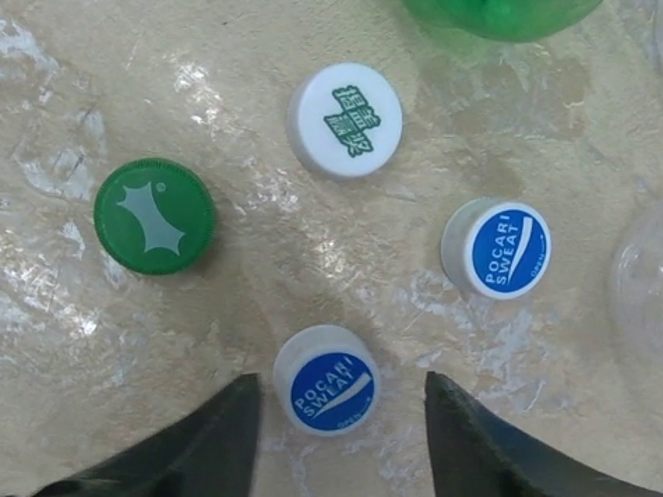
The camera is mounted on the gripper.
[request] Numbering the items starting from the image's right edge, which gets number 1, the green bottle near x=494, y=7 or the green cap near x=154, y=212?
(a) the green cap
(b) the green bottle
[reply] (b) the green bottle
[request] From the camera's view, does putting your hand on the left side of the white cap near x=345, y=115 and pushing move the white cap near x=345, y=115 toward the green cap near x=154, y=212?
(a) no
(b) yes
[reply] (a) no
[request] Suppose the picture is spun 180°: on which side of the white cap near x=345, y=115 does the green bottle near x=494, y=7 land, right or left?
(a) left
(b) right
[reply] (a) left
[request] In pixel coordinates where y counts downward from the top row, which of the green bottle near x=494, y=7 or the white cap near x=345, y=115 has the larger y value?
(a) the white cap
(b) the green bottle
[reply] (a) the white cap
